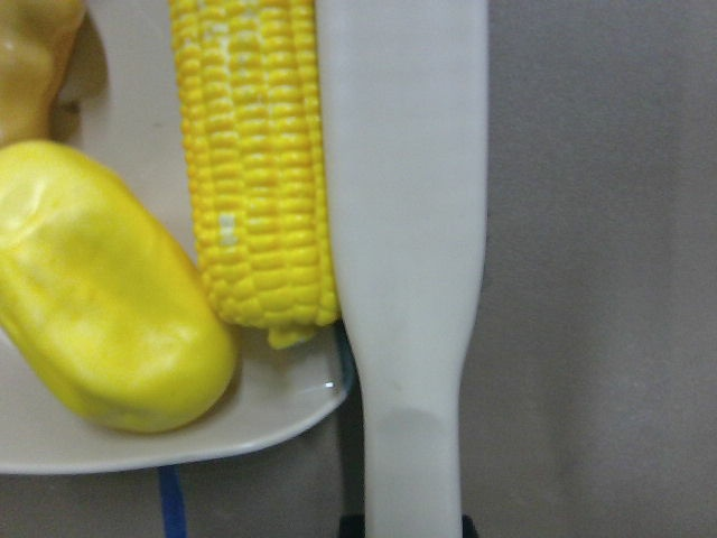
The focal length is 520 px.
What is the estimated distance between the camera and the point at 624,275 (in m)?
0.171

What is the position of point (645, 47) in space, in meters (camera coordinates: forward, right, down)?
(0.162, 0.089, -0.069)

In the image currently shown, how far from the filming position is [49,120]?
0.187 metres

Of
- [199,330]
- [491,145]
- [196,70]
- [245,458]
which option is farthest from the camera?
[245,458]

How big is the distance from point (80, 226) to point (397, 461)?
109 millimetres

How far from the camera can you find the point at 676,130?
0.163m

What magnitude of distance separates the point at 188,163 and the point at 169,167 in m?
0.054

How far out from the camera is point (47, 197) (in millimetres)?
148

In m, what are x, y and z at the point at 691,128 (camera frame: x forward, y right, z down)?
(0.163, 0.104, -0.044)

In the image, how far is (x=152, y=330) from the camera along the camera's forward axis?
151 mm

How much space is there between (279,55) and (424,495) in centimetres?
11.3

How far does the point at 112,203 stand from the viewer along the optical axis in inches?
6.00

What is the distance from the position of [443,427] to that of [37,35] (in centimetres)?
17.0

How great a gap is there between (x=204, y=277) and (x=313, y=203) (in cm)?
3.7

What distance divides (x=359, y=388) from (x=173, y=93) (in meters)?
0.125

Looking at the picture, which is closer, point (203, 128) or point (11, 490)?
point (203, 128)

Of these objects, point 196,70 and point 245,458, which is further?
point 245,458

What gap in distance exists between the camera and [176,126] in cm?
18.6

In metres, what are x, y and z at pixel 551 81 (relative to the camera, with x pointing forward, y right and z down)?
(0.167, 0.062, -0.060)

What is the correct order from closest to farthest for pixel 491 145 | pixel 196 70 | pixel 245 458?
pixel 196 70, pixel 491 145, pixel 245 458

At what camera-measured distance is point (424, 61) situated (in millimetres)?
116

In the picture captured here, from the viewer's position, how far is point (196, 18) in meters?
0.130

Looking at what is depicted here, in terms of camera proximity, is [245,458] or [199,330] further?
[245,458]
